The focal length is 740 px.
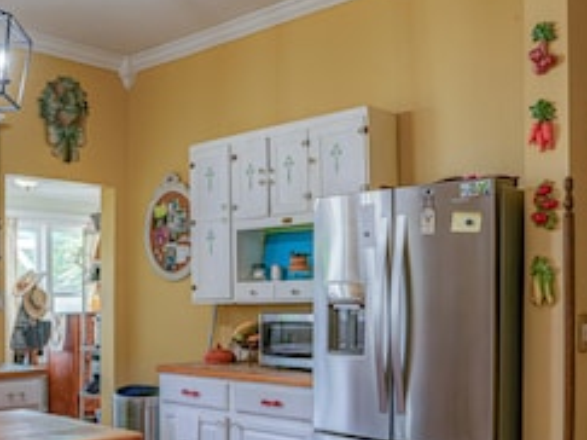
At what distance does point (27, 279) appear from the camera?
8.04m

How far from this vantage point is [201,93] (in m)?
4.95

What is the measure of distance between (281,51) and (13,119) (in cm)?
169

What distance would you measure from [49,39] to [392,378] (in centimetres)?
314

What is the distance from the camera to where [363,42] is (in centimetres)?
430

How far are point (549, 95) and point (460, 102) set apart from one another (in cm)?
94

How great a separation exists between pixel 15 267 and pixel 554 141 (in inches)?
260

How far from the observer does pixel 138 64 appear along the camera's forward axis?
5.27 metres

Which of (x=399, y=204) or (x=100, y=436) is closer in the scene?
(x=100, y=436)

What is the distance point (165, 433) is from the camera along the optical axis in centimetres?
409

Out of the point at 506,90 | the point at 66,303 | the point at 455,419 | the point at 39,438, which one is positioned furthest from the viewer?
the point at 66,303

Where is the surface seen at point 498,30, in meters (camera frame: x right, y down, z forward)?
(0.87, -0.84, 3.87)

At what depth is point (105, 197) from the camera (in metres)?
5.23

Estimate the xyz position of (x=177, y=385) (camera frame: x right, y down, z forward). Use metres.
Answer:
(-0.64, 0.92, 4.06)

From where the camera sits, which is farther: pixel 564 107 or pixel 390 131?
pixel 390 131

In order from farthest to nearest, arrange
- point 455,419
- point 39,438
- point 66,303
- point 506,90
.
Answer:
point 66,303 > point 506,90 > point 455,419 > point 39,438

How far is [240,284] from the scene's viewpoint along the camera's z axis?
167 inches

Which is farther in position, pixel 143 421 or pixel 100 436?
pixel 143 421

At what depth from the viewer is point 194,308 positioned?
4.75 m

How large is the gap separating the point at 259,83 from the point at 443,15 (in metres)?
1.11

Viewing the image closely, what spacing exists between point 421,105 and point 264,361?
60.2 inches

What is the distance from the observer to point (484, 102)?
387 cm

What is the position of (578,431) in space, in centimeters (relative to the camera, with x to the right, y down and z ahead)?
(98, 77, 293)
